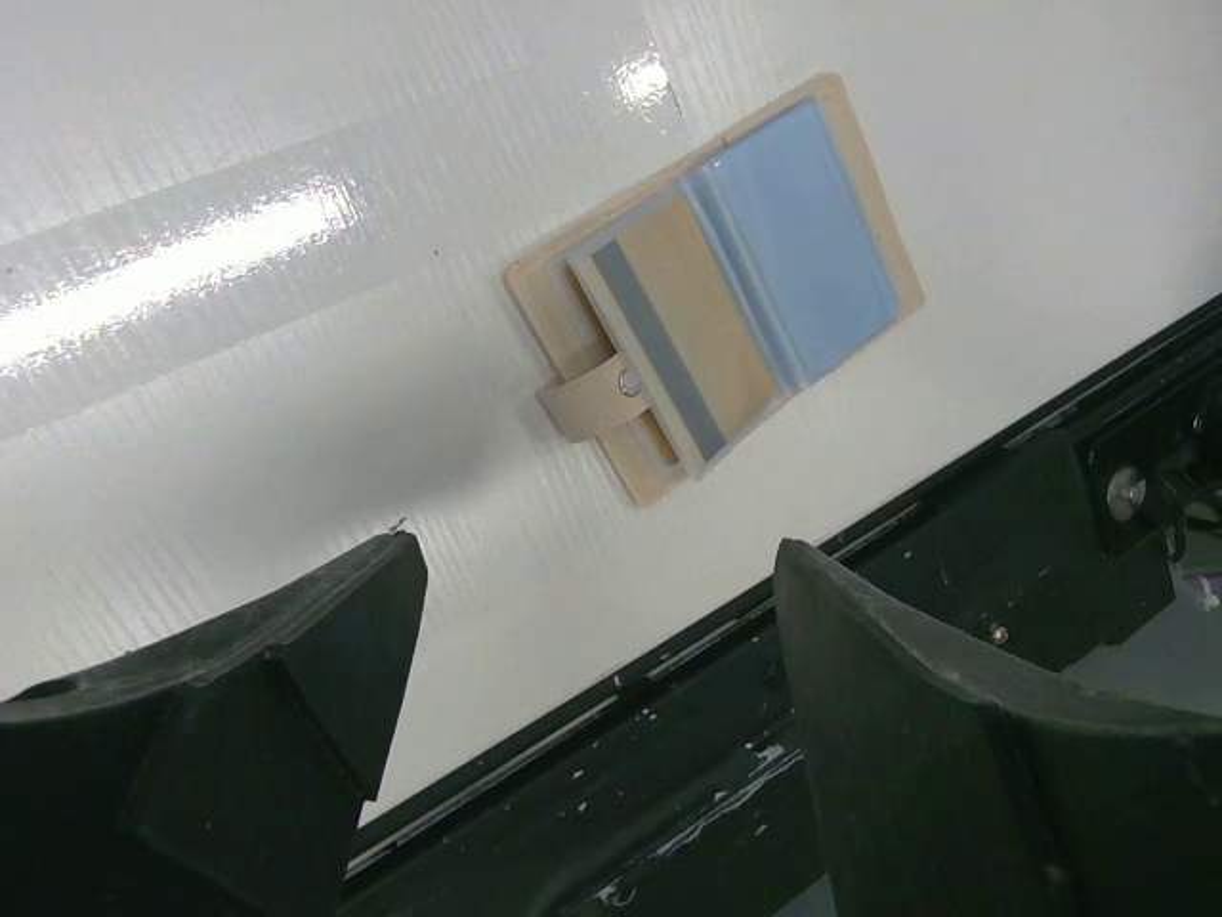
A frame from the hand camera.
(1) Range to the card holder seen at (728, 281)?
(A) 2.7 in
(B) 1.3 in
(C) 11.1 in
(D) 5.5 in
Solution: (C)
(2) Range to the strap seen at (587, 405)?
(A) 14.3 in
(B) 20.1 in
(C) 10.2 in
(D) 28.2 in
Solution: (C)
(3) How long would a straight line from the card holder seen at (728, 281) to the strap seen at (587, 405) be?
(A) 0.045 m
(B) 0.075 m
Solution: (B)
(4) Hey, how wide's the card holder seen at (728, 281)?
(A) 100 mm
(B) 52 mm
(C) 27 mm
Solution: (A)
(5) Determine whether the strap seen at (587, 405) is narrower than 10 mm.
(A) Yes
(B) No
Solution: (B)
